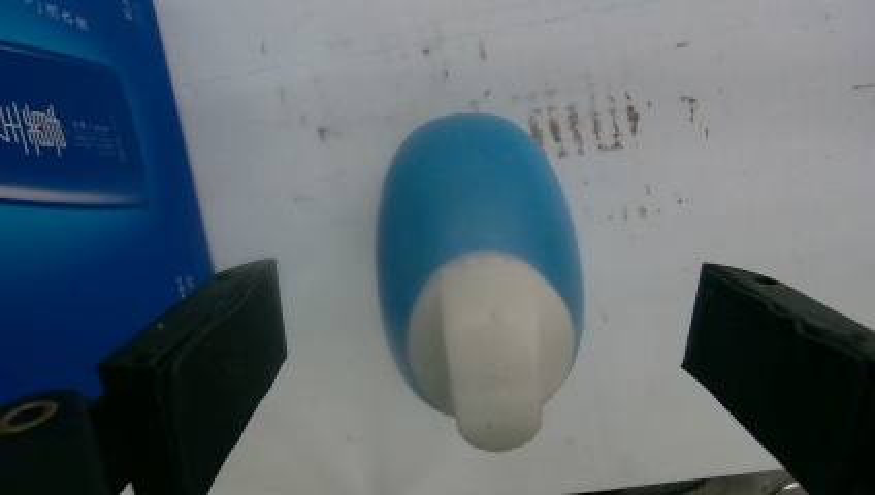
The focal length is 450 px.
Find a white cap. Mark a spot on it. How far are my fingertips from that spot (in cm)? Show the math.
Where the fingertips would meet: at (475, 277), depth ≈ 11.4 cm
White cap: at (490, 345), depth ≈ 7.9 cm
Forward = object depth − fingertip depth = 7.9 − 11.4 = -3.5 cm
Right of the fingertips ≈ 0.0 cm
Down from the fingertips ≈ 1.0 cm
Straight-line distance = √(forward² + right² + down²) = √((-3.5)² + 0.0² + 1.0²) = 3.6 cm
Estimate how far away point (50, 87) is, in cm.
17.8
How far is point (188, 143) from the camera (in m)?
0.27
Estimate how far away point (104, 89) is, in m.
0.21
